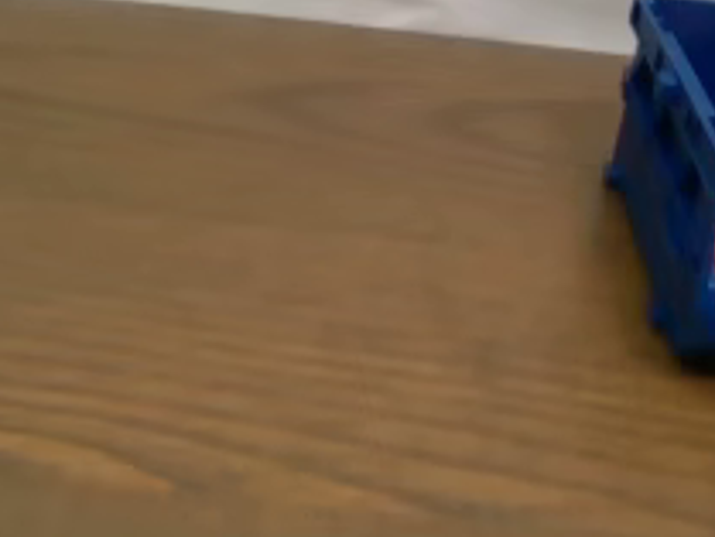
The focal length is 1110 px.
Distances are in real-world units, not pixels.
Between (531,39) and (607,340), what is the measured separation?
0.262 metres

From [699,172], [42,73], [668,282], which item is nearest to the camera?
[699,172]

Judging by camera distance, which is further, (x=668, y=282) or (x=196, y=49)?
(x=196, y=49)

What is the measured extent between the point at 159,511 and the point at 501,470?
10.4cm

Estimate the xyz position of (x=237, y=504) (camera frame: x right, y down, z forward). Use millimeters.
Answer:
(-34, 67, 321)

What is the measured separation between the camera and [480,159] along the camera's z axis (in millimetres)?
503

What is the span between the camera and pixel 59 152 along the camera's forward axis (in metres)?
0.466

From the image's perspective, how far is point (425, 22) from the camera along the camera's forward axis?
2.002 ft

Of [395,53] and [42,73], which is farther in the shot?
[395,53]

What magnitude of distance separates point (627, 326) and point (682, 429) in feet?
0.177

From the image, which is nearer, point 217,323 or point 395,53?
point 217,323

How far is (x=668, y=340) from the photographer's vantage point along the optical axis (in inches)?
16.08

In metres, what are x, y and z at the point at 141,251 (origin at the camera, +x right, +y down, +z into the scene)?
(-0.081, -0.007, 0.416)

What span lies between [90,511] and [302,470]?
6.3 centimetres

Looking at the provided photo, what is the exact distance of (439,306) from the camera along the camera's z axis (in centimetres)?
40.8

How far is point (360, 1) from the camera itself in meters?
0.605

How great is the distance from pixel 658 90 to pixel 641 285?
0.248ft

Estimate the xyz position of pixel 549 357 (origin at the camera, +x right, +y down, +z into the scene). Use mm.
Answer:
(67, 30, 391)

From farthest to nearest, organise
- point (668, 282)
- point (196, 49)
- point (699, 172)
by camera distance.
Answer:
point (196, 49) → point (668, 282) → point (699, 172)

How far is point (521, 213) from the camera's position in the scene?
0.468 meters

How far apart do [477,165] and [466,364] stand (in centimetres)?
13.8

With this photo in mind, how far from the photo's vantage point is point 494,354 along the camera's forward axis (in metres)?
0.389

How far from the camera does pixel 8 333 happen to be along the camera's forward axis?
36.9 cm
